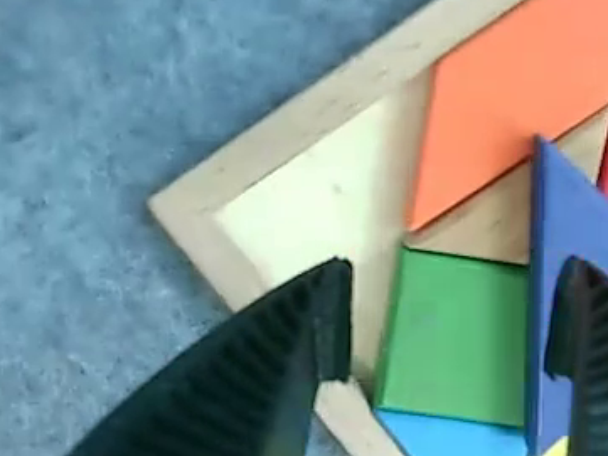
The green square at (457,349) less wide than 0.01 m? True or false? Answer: False
